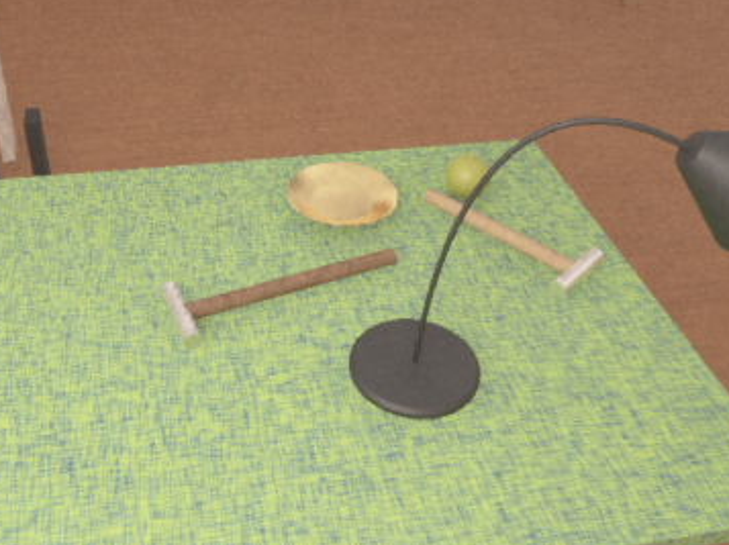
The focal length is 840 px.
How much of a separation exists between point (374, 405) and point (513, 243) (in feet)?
1.276

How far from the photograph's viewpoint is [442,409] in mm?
1035

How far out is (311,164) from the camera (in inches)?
57.23

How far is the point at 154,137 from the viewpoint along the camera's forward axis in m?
2.704

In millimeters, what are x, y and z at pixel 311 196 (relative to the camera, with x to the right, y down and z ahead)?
(-88, -124, 1372)

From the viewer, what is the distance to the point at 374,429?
1.023m

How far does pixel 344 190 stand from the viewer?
139.2cm

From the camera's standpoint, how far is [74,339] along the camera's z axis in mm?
1092

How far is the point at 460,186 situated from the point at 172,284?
497mm

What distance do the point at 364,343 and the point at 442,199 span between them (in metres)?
0.352

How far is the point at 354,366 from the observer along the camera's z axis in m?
1.074

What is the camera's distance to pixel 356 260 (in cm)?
122.3

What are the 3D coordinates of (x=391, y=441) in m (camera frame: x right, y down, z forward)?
(0.029, 0.198, 1.012)

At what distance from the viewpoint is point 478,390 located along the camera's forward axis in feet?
3.559

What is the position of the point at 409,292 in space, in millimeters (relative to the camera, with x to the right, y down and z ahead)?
(62, 28, 1216)

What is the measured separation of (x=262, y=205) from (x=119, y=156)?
1421 millimetres

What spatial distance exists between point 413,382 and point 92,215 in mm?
586
